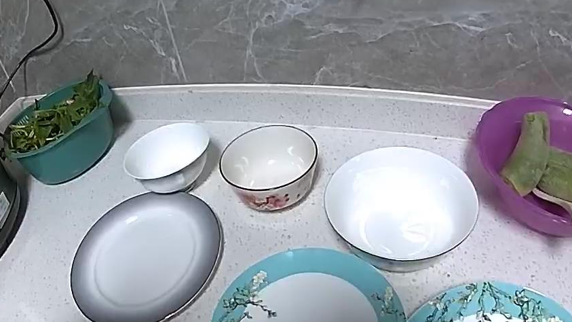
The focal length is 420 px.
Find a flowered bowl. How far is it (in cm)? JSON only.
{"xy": [267, 167], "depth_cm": 52.9}
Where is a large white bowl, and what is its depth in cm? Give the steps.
Location: (402, 204)
Opposite edges: (335, 171), (466, 237)
Span in pixels = √((466 - 335)² + (237 - 171)²) = 147 px
True span ≈ 16.3 cm
Distance from the camera = focal length · true span / span in pixels = 420 · 16.3 / 147 = 46.6 cm
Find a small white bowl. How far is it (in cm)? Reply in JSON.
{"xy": [166, 156], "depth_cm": 53.6}
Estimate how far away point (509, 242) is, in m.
0.43
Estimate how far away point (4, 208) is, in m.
0.46
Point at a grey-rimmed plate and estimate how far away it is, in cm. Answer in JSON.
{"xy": [144, 260], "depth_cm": 44.8}
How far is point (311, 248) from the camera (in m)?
0.42
